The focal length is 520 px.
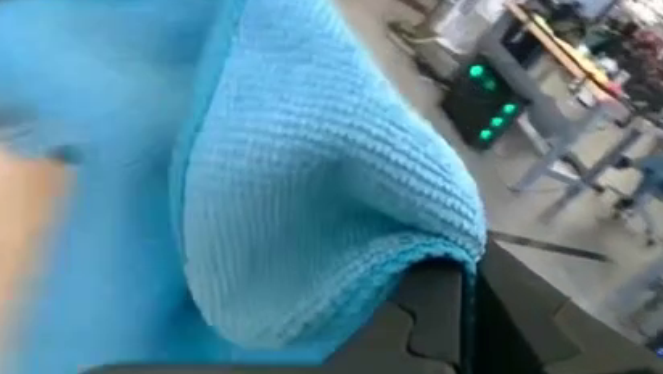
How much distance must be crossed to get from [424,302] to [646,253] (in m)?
4.357

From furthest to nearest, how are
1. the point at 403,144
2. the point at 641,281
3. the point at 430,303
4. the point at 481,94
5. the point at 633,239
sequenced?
the point at 633,239, the point at 481,94, the point at 641,281, the point at 403,144, the point at 430,303

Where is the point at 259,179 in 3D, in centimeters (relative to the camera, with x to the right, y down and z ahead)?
(-1.3, -0.1, 10.0)

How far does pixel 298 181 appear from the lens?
0.099m

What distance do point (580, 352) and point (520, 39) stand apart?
3760 millimetres

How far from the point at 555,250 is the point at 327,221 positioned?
3207 millimetres

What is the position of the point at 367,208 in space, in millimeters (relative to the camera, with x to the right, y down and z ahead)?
(7, 4, 97)

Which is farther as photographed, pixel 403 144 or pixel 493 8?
pixel 493 8

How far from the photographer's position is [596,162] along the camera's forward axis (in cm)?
344.6

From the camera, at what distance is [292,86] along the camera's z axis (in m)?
0.100

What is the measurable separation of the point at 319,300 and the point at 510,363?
0.042 m

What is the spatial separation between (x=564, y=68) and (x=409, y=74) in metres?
1.028

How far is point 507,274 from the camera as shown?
0.080 m

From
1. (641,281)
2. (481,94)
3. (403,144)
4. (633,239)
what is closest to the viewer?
(403,144)

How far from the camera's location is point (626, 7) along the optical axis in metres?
3.396

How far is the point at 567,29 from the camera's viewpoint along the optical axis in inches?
137.43

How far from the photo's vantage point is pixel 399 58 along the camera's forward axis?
3.625m

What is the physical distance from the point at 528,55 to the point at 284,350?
3.713m

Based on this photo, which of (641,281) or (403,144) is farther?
(641,281)

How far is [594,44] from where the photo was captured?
3.427 meters

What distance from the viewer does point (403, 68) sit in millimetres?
3549

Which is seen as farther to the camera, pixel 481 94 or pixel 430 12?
pixel 430 12

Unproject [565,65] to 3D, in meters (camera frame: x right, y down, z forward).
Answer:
(1.435, -0.746, 3.018)
